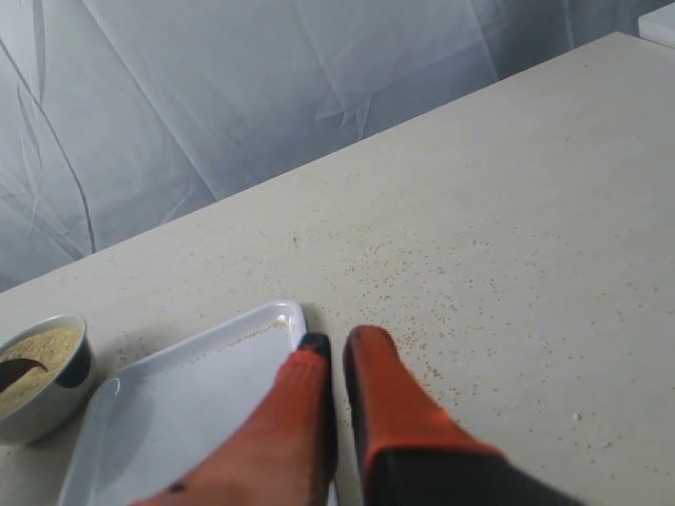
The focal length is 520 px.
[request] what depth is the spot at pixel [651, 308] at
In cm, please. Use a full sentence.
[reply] The depth at the spot at pixel [651, 308] is 31.7 centimeters.
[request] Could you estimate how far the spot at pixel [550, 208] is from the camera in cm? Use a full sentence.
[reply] Relative to the camera, the spot at pixel [550, 208] sits at a depth of 42.2 centimeters.
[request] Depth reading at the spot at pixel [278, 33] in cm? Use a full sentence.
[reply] From the lens, the spot at pixel [278, 33] is about 67.2 centimeters away.
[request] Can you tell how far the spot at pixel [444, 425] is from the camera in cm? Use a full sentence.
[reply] The estimated depth of the spot at pixel [444, 425] from the camera is 7.9 centimeters.
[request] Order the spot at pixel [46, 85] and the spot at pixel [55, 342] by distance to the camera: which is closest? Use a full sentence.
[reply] For the spot at pixel [46, 85] versus the spot at pixel [55, 342], closer to the camera is the spot at pixel [55, 342].
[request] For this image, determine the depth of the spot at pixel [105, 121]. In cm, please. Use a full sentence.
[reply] The depth of the spot at pixel [105, 121] is 69.8 centimeters.
